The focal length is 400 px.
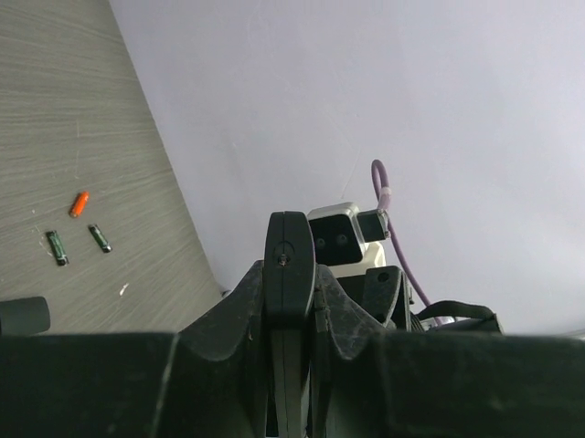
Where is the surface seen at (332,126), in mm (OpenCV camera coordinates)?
(78, -183, 778)

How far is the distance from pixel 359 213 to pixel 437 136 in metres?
0.546

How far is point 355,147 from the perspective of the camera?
784 millimetres

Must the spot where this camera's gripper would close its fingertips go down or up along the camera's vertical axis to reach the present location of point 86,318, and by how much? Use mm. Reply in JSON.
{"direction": "down", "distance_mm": 103}

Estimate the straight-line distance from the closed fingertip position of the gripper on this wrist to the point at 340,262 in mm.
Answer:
158

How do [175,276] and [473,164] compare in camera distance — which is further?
[473,164]

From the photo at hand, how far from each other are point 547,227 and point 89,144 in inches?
33.28

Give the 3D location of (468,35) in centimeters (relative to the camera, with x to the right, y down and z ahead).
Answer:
(32.1, -33.6, 71.3)

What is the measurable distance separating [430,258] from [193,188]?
0.519 metres

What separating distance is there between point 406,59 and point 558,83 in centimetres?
28.1

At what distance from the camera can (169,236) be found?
720 millimetres

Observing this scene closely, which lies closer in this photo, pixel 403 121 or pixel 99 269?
pixel 99 269

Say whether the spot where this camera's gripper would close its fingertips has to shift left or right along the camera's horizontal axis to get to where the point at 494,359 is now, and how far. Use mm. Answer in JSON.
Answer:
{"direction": "right", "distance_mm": 19}

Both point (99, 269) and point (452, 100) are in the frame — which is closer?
point (99, 269)

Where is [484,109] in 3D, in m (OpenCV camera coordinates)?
(0.364, -0.208, 0.740)

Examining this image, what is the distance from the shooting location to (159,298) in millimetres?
637

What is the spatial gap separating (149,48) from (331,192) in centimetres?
46.0

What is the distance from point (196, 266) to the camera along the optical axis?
78.5 cm

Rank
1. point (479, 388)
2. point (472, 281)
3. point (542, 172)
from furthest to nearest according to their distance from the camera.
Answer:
point (472, 281) > point (542, 172) > point (479, 388)

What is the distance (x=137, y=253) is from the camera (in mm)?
616

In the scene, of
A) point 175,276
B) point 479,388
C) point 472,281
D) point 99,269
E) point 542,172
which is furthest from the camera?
point 472,281

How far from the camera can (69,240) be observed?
0.489 m

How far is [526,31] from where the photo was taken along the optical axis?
70.2 cm

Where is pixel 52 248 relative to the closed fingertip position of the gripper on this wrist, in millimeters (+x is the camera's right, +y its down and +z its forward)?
(-279, 16, 312)

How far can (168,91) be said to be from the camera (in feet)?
2.596

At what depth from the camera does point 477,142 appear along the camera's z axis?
2.484ft

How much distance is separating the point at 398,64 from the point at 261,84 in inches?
10.30
